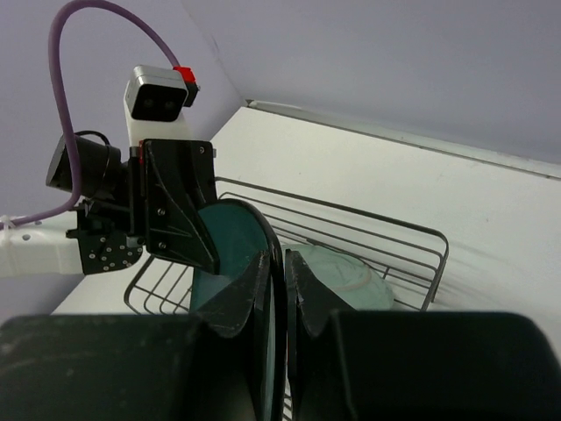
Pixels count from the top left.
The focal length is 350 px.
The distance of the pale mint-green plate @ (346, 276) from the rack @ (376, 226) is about 10.2 cm.
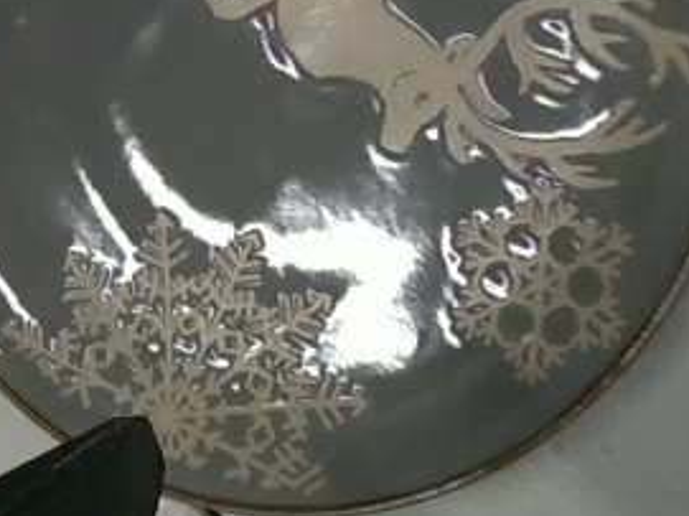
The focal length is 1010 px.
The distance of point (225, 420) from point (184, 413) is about 1.1 cm.
